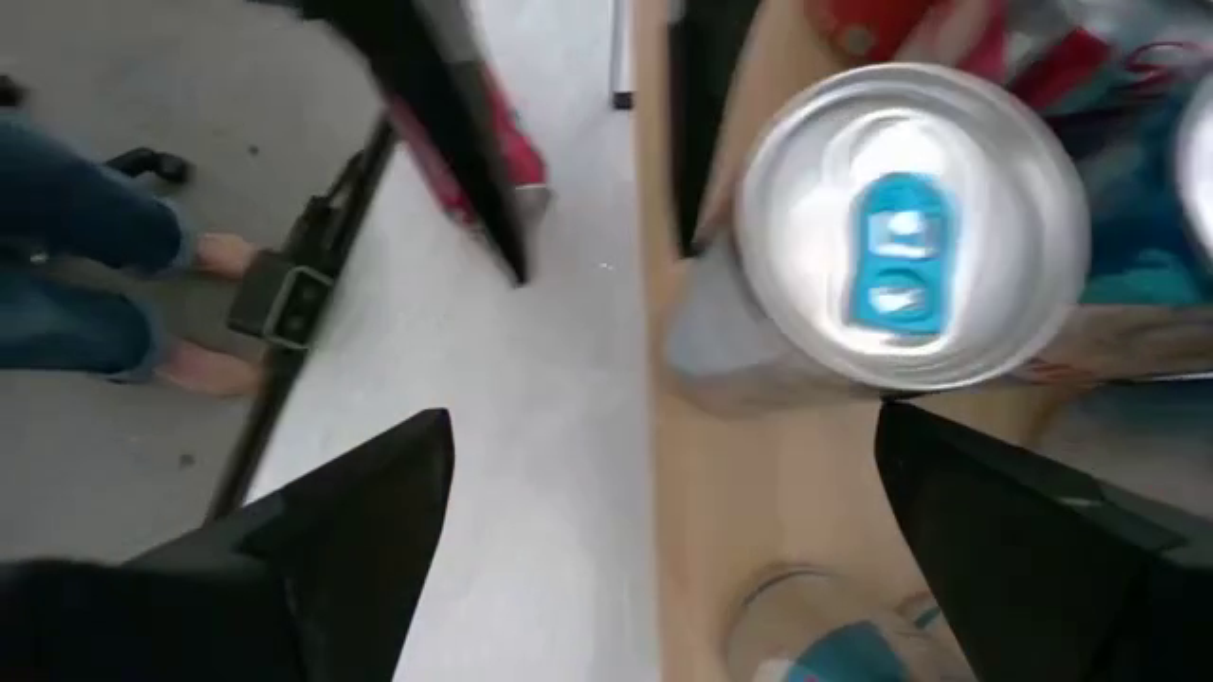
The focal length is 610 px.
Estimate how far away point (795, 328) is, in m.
0.09
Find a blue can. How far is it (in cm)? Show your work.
Location: (1147, 169)
Endpoints: (1137, 118), (1137, 304)
Span in the image = 304 − 118 = 186 px
Physical span ≈ 3.4 cm
Depth = focal length × physical span ÷ span in the image = 610 × 3.4 ÷ 186 = 11.2 cm
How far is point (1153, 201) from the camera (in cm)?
10.1
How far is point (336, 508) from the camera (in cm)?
6.7
